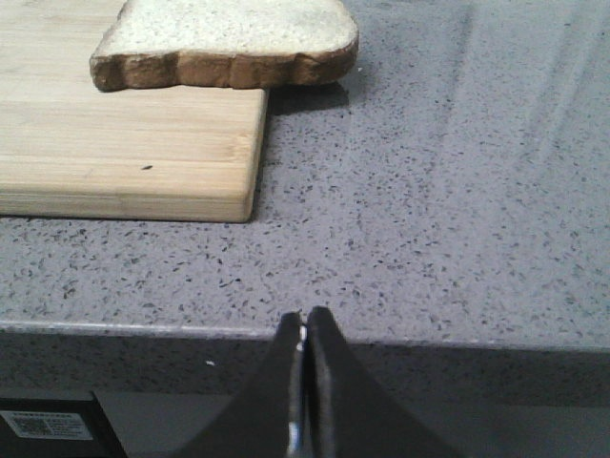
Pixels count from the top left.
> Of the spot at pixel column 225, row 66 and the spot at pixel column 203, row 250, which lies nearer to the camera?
the spot at pixel column 203, row 250
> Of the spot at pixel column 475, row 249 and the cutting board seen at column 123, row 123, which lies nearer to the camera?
the spot at pixel column 475, row 249
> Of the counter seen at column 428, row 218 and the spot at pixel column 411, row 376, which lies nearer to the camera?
the spot at pixel column 411, row 376
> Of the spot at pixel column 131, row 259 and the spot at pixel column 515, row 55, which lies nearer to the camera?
the spot at pixel column 131, row 259
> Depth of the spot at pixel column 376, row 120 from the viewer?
approx. 25.6 centimetres
